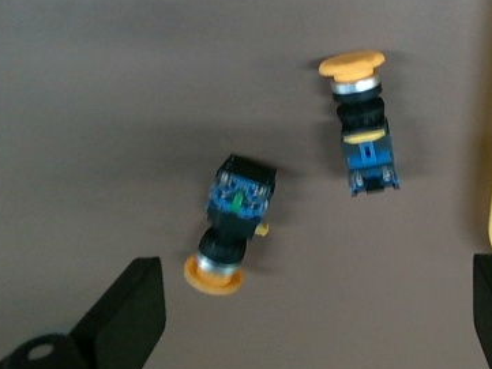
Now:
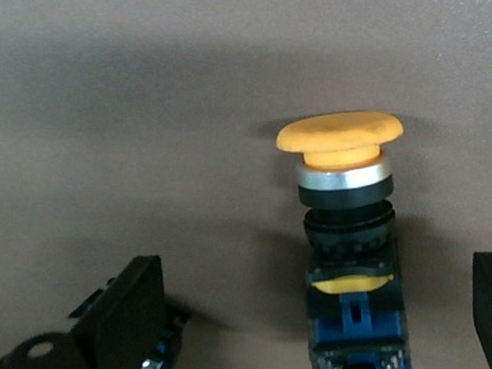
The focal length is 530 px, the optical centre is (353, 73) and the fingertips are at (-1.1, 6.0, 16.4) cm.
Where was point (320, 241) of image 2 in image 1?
[346, 119]
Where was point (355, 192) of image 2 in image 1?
[362, 93]
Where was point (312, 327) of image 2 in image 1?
[346, 161]
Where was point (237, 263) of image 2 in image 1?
[300, 139]
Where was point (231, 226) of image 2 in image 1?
[294, 120]
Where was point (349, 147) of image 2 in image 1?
[357, 70]
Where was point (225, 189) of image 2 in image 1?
[289, 99]
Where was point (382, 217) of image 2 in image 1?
[377, 105]
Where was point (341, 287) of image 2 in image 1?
[359, 140]
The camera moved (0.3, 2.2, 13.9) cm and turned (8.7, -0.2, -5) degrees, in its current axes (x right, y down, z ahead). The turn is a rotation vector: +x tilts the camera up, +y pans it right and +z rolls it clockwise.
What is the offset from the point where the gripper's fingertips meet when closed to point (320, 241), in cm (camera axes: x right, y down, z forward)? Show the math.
Match in image 1: (346, 119)
Lens distortion: small
Without the rotation = (346, 119) rotated by (-8.7, 0.2, 5) degrees = (340, 201)
Parallax in y = 201 − 241 = -40 px
Pixels from centre = 201 − 73 = 128 px
Depth = (focal length × move down − pixels from centre × move ahead) / parallax = (530 × 2.2 − 128 × 13.9) / (-40) = (1166 − 1779.2) / (-40) = -613.2 / (-40) = 15.3 cm
Right of the camera = (x − centre x) × depth / focal length = (320 − 353) × 15.3 / 530 = -1.0 cm
Down from the camera = (y − centre y) × depth / focal length = (241 − 73) × 15.3 / 530 = 4.8 cm
From the fingertips = (right, down, depth) − fingertips = (-1.0, 4.8, 15.3) − (-1.1, 6.0, 16.4) = (0.1, -1.2, -1.1) cm
Would the fingertips close on that exact spot? maybe
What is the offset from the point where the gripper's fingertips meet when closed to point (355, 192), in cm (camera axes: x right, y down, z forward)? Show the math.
Match in image 1: (362, 93)
Lens distortion: small
Without the rotation = (362, 93) rotated by (-8.7, 0.2, 5) degrees = (359, 175)
Parallax in y = 175 − 192 = -17 px
Pixels from centre = 175 − 73 = 102 px
Depth = (focal length × move down − pixels from centre × move ahead) / parallax = (530 × 2.2 − 102 × 13.9) / (-17) = (1166 − 1417.8) / (-17) = -251.8 / (-17) = 14.8 cm
Right of the camera = (x − centre x) × depth / focal length = (355 − 353) × 14.8 / 530 = 0.1 cm
Down from the camera = (y − centre y) × depth / focal length = (192 − 73) × 14.8 / 530 = 3.3 cm
From the fingertips = (right, down, depth) − fingertips = (0.1, 3.3, 14.8) − (-1.1, 6.0, 16.4) = (1.2, -2.7, -1.6) cm
Would the fingertips close on that exact spot? no
